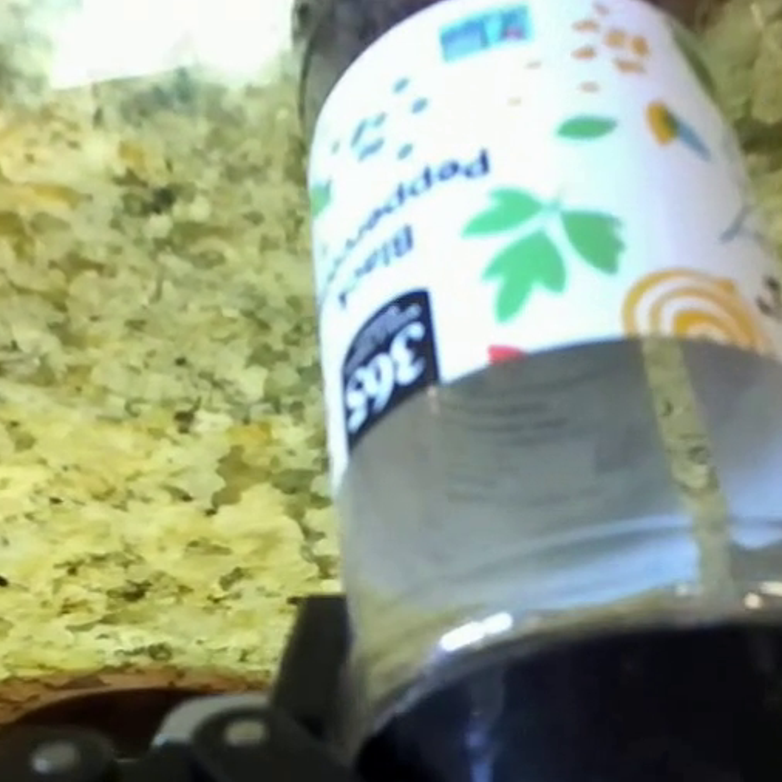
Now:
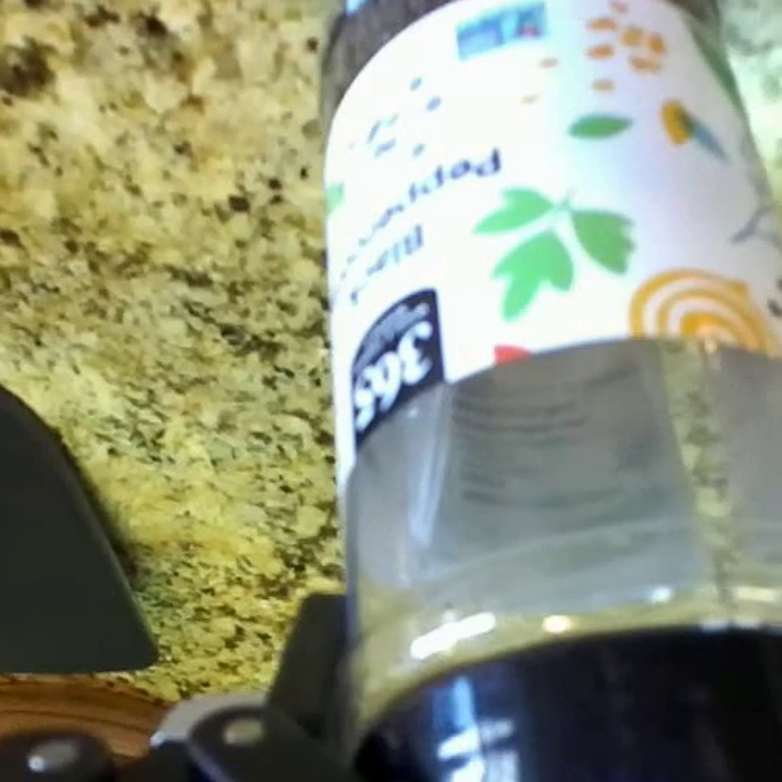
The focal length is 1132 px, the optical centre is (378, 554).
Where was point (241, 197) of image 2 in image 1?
out of view
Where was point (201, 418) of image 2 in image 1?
out of view
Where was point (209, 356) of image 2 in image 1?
out of view
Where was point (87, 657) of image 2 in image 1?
out of view
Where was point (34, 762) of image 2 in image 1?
on the gripper
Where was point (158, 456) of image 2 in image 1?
out of view
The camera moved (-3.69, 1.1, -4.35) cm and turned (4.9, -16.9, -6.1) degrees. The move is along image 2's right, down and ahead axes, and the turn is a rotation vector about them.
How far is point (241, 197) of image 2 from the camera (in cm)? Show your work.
Same point in image 1: out of view, so can't triangulate
Depth by eye ≈ 26.9 cm
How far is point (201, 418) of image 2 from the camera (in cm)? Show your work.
Same point in image 1: out of view, so can't triangulate
Depth by eye ≈ 33.7 cm
